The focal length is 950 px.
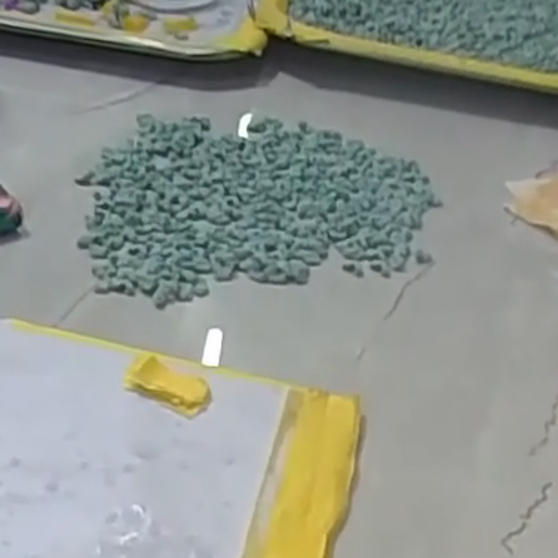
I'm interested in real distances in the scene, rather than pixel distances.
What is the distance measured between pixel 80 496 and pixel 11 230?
122 millimetres

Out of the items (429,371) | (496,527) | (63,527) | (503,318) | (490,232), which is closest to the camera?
(63,527)

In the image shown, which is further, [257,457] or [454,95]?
[454,95]

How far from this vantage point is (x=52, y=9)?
0.478 m

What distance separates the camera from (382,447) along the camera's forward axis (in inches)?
10.40

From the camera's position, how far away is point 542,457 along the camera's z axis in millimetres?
273

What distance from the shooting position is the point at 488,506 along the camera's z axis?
25.4cm

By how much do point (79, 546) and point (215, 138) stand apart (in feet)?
0.671

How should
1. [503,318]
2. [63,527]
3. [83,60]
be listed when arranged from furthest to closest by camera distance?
[83,60], [503,318], [63,527]

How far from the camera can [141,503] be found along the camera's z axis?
0.760 feet

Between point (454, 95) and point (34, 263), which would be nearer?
point (34, 263)

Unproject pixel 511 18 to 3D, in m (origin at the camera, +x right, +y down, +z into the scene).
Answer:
(0.126, -0.142, 0.527)

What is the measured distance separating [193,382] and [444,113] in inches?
8.93

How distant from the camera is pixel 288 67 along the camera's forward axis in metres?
0.448

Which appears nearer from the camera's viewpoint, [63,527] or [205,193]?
[63,527]

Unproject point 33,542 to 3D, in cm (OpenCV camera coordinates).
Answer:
(-5.7, 6.1, 21.7)

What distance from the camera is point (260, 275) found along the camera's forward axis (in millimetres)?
319

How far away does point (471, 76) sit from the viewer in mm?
447

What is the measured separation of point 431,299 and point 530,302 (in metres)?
0.035

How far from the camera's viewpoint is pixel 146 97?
426 mm

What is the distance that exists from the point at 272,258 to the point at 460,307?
0.066 m

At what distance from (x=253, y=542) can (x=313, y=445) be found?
0.038m

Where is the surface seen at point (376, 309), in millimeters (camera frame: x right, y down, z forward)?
(32, 10, 318)
